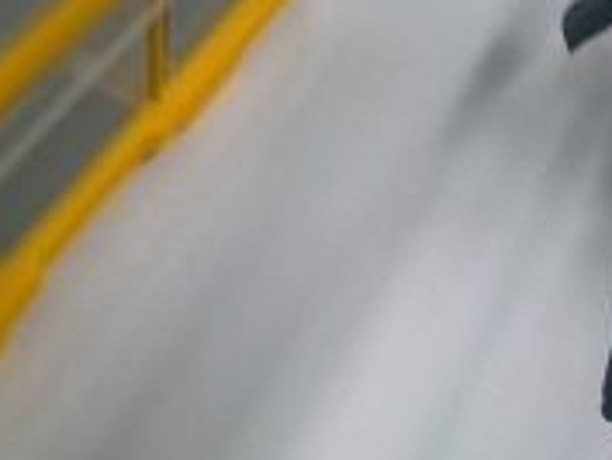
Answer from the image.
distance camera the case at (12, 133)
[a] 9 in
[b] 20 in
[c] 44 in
a

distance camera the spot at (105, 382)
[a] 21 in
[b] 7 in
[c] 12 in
c

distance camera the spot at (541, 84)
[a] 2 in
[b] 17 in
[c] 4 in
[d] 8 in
b

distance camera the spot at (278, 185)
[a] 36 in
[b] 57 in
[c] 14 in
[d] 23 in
c

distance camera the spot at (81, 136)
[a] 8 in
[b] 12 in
b

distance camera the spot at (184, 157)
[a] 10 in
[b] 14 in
b

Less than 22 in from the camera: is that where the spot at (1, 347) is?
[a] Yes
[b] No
a

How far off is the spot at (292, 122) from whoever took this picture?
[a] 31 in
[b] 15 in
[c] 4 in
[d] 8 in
b

